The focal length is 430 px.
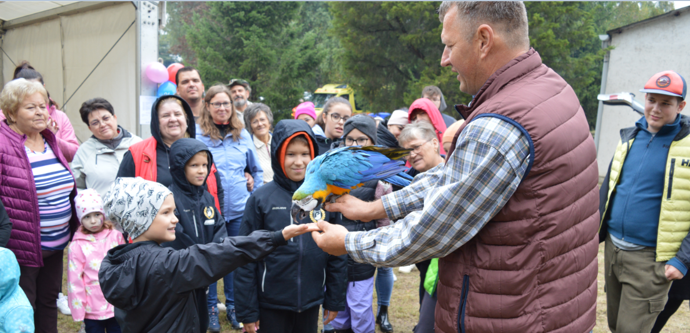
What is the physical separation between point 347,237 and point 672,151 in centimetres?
283

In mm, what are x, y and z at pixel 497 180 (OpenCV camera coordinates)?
(546, 49, 1526)

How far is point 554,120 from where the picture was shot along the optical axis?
5.16 feet

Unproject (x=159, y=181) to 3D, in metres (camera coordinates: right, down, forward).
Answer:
(-1.53, 0.13, 3.53)

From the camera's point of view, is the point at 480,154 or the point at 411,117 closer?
the point at 480,154

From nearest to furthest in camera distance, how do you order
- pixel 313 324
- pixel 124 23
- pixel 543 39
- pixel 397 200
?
pixel 397 200 < pixel 313 324 < pixel 124 23 < pixel 543 39

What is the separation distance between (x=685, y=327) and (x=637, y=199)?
7.83 ft

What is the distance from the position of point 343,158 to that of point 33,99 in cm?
274

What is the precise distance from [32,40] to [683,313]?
10.6m

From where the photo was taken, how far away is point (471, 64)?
5.82 ft

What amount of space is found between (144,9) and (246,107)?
78.4 inches

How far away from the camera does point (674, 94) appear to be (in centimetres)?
316

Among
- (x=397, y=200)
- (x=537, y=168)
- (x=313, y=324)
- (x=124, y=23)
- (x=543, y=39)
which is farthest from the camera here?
(x=543, y=39)

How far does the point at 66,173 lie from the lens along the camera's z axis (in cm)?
361

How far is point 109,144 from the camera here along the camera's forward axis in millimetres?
4234

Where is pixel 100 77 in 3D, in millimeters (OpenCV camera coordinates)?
(-3912, -1421, 6816)

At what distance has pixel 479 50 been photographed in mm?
1732

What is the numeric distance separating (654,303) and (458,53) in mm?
2928

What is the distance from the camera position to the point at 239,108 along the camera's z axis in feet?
22.8

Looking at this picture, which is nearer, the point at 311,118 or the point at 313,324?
the point at 313,324

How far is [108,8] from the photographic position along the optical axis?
6422mm

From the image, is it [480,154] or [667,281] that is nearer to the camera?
[480,154]

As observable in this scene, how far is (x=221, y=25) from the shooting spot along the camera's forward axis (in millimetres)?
17062
